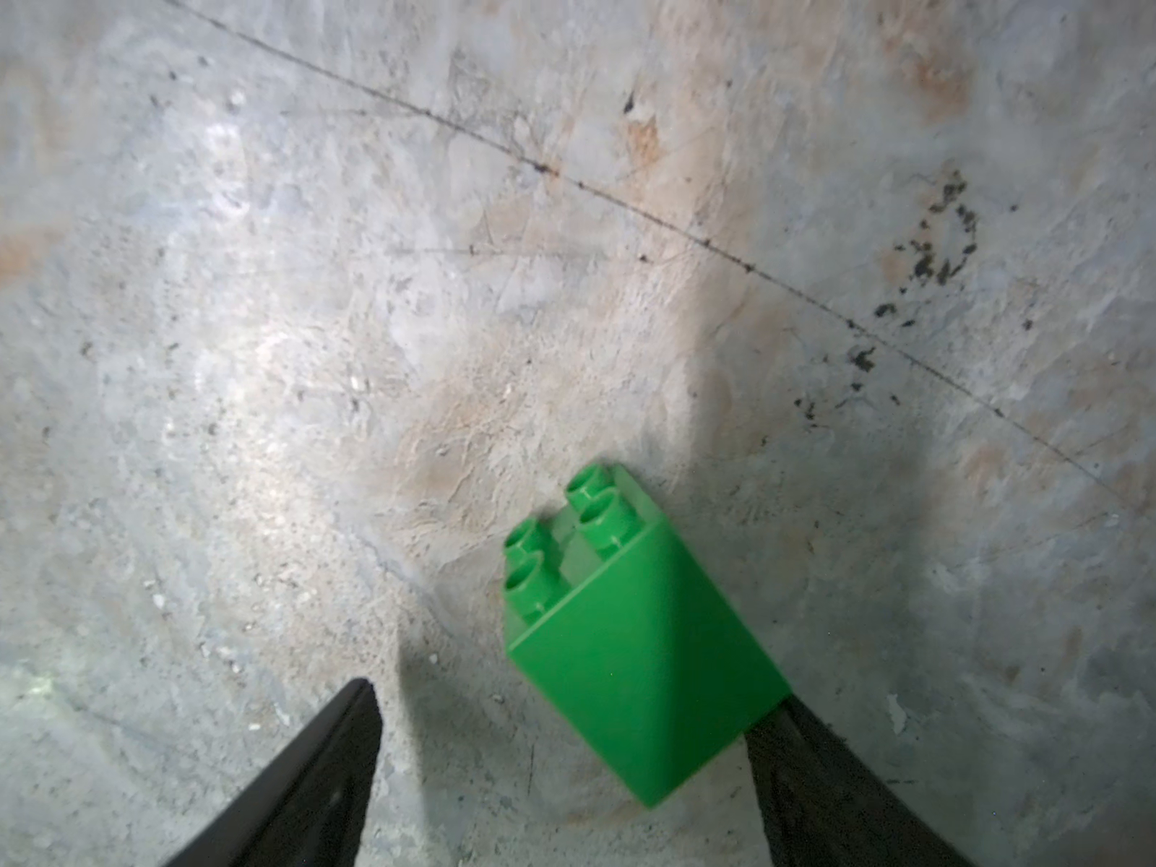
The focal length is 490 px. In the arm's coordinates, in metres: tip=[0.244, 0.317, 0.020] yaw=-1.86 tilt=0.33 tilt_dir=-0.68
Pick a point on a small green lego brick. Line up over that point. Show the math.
Small green lego brick: at (628, 639)
Where the gripper would land: (545, 653)
Error right in the image: about 0.010 m
Error up in the image: about 0.021 m
Image right, in the arm's axes = (cos(yaw), sin(yaw)) = (cos(-1.86), sin(-1.86)) = (-0.285, -0.958)
Image up, in the arm's axes = (-sin(yaw), cos(yaw)) = (0.958, -0.285)
Move = error right * image right + error up * image up = 0.010 * (-0.285, -0.958) + 0.021 * (0.958, -0.285) = (0.017, -0.016) m
Target = tip + move = (0.244, 0.317) + (0.017, -0.016) = (0.261, 0.301) m
Length of the move = sqrt(0.017^2 + (-0.016)^2) = 0.023 m
Lined up already (within 0.02 m)? 0.023 >= 0.02, so no
